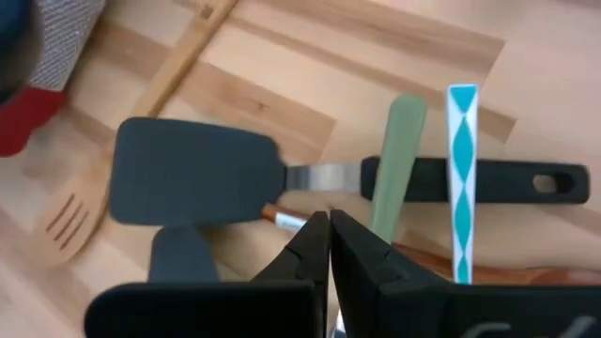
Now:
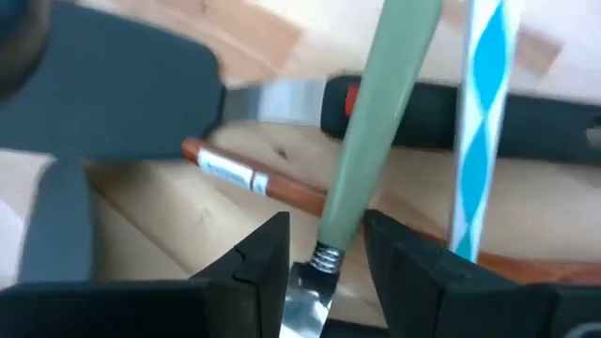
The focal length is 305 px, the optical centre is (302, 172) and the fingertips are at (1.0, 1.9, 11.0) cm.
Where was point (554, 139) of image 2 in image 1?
[513, 187]
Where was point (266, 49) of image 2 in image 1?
[309, 134]
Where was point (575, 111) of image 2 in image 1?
[525, 167]
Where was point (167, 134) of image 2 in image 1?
[248, 200]
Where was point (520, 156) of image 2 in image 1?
[494, 201]
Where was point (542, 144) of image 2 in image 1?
[505, 190]
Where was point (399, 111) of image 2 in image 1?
[407, 176]
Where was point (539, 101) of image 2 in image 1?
[499, 163]
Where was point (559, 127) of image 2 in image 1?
[515, 179]
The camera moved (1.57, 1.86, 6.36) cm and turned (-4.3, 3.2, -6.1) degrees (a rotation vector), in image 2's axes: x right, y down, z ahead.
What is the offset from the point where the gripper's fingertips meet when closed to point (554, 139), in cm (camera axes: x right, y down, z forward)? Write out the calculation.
Same point in image 1: (513, 187)
Lens distortion: small
With the camera's turn undone = (513, 187) rotated by (4.3, -3.2, 6.1) degrees = (487, 185)
Parallax in x = 487 − 554 = -67 px
Pixels from centre = 487 − 302 = 185 px
Depth = (focal length × move right − pixels from centre × move ahead) ÷ parallax = (305 × 1.57 − 185 × 6.36) ÷ (-67) = (478.85 − 1176.6) ÷ (-67) = -697.75 ÷ (-67) = 10.4 cm
Right of the camera = (x − centre x) × depth ÷ focal length = (554 − 302) × 10.4 ÷ 305 = 8.6 cm
Down from the camera = (y − centre y) × depth ÷ focal length = (139 − 172) × 10.4 ÷ 305 = -1.1 cm
From the fingertips = (right, down, depth) − fingertips = (8.6, -1.1, 10.4) − (1.0, 1.9, 11.0) = (7.6, -3.0, -0.6) cm
Between the fingers? no
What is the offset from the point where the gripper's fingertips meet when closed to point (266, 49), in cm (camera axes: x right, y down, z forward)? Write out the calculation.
Same point in image 1: (309, 134)
Lens distortion: small
With the camera's turn undone = (309, 134) rotated by (4.3, -3.2, 6.1) degrees = (297, 111)
Parallax in y = 111 − 49 = 62 px
Pixels from centre = 111 − 172 = -61 px
Depth = (focal length × move down − pixels from centre × move ahead) ÷ parallax = (305 × 1.86 − (-61) × 6.36) ÷ 62 = (567.3 − (-387.96)) ÷ 62 = 955.26 ÷ 62 = 15.4 cm
Right of the camera = (x − centre x) × depth ÷ focal length = (266 − 302) × 15.4 ÷ 305 = -1.8 cm
Down from the camera = (y − centre y) × depth ÷ focal length = (49 − 172) × 15.4 ÷ 305 = -6.2 cm
From the fingertips = (right, down, depth) − fingertips = (-1.8, -6.2, 15.4) − (1.0, 1.9, 11.0) = (-2.8, -8.1, 4.4) cm
Between the fingers? no
